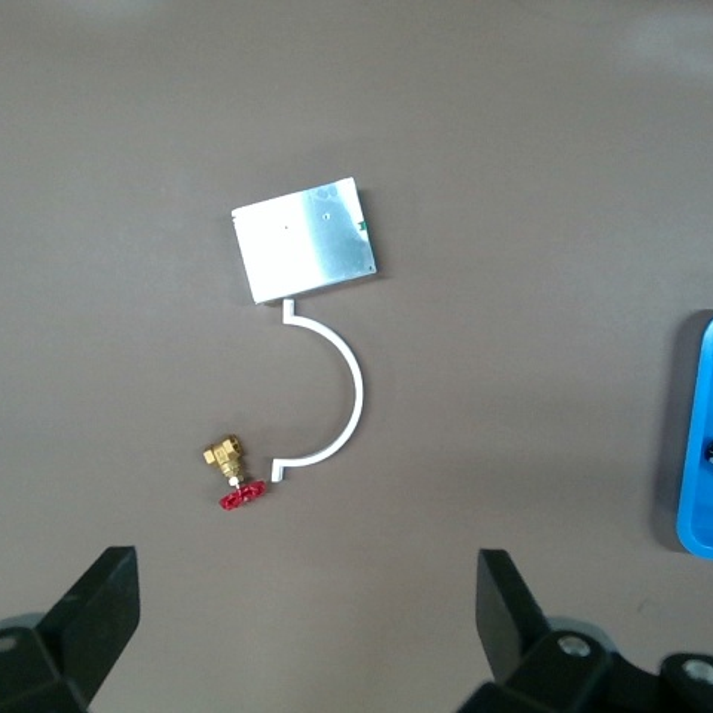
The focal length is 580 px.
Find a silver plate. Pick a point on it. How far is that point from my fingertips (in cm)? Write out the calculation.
Where the fingertips would meet: pixel (307, 580), depth ~ 16.4 cm
Silver plate: pixel (303, 241), depth ~ 58.9 cm
Ahead = object depth - fingertip depth = 58.9 - 16.4 = 42.5 cm
Right of the fingertips ~ -3.0 cm
Down from the fingertips ~ -18.6 cm
Distance = sqrt(ahead**2 + right**2 + down**2) = sqrt(42.5**2 + (-3.0)**2 + (-18.6)**2) = 46.5 cm
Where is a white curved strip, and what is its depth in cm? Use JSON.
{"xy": [281, 464], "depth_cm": 62.4}
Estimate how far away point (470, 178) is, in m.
0.609
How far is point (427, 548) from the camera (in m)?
0.643
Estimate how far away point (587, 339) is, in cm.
61.5
